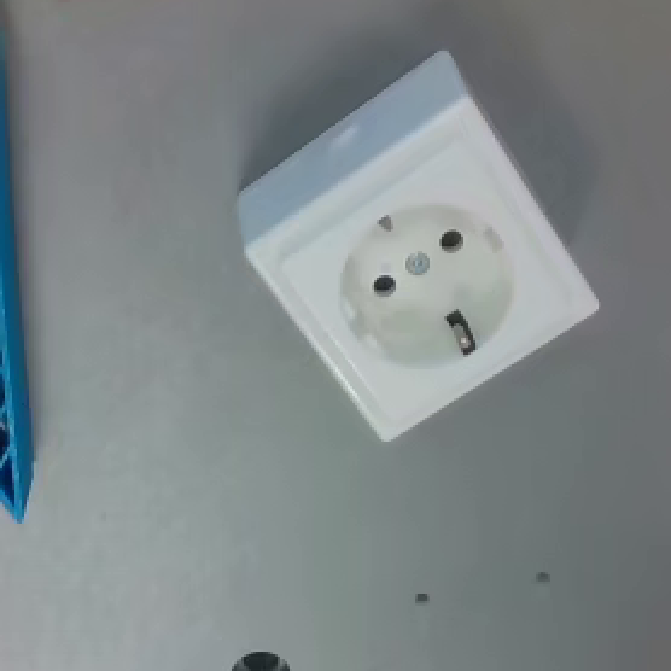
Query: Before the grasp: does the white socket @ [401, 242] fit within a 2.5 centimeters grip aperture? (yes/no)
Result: no
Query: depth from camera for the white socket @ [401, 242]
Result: From the lens, the white socket @ [401, 242] is about 343 millimeters away.
